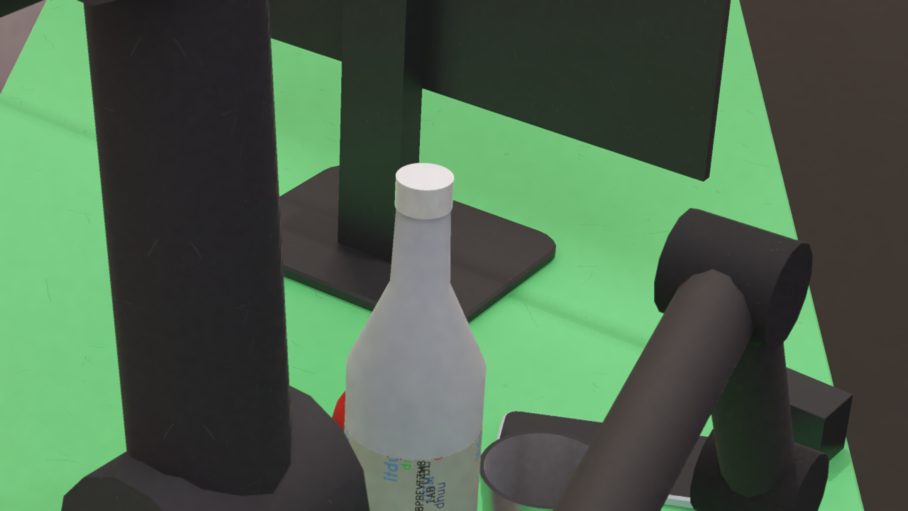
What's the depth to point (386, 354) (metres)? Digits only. 1.11
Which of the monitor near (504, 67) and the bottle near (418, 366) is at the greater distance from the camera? monitor
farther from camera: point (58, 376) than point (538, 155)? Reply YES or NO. NO
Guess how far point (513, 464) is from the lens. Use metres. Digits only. 1.25
